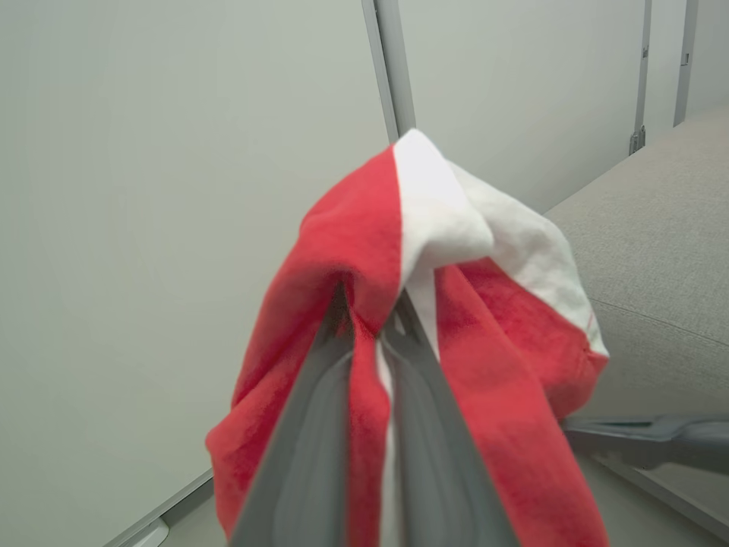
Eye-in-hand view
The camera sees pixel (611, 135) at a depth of 121.8 cm.
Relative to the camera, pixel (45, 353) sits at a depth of 49.3 cm.
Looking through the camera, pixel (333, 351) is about 7.4 cm away.
